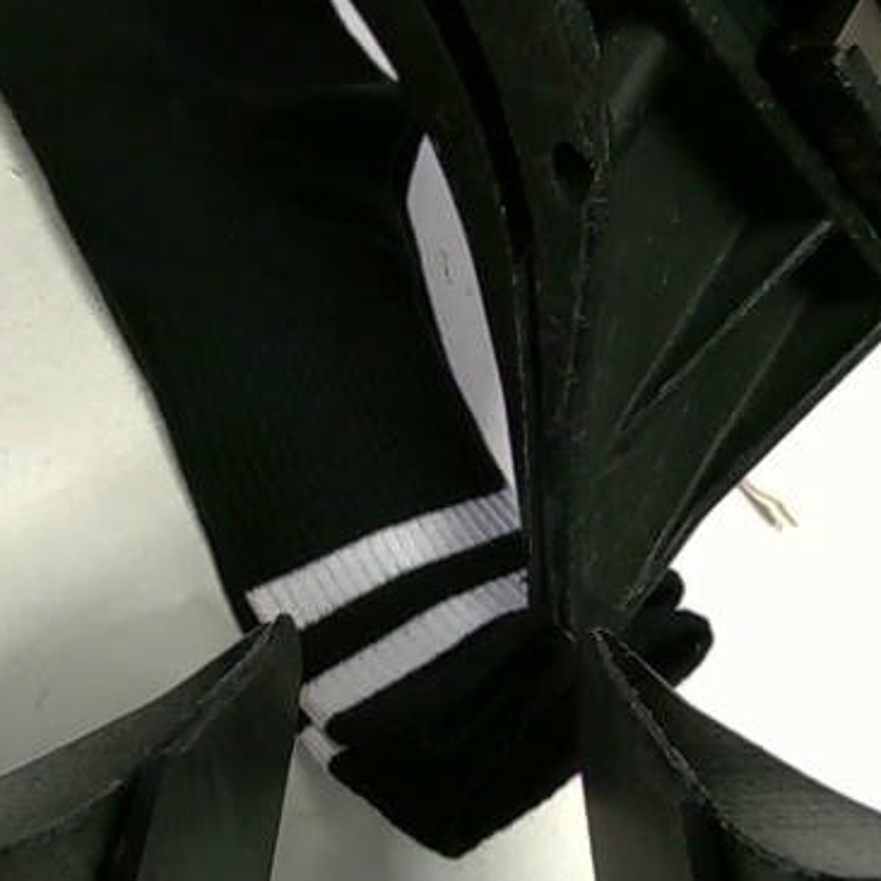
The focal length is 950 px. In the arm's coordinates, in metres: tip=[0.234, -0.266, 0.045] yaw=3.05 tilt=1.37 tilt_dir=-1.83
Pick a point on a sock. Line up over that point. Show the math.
Sock: pixel (225, 152)
Where the gripper would land: (346, 677)
Gap right in the image ≈ -0.036 m
Gap up in the image ≈ 0.102 m
Image right, in the arm's axes = (cos(yaw), sin(yaw)) = (cos(3.05), sin(3.05)) = (-0.996, 0.091)
Image up, in the arm's axes = (-sin(yaw), cos(yaw)) = (-0.091, -0.996)
Move = gap right × image right + gap up × image up = -0.036 × (-0.996, 0.091) + 0.102 × (-0.091, -0.996) = (0.027, -0.105) m
Target = tip + move = (0.234, -0.266) + (0.027, -0.105) = (0.261, -0.371) m
Length of the move = √(0.027² + (-0.105)²) = 0.108 m
Lined up to begin with (within 0.02 m)? 0.108 ≥ 0.02, so no
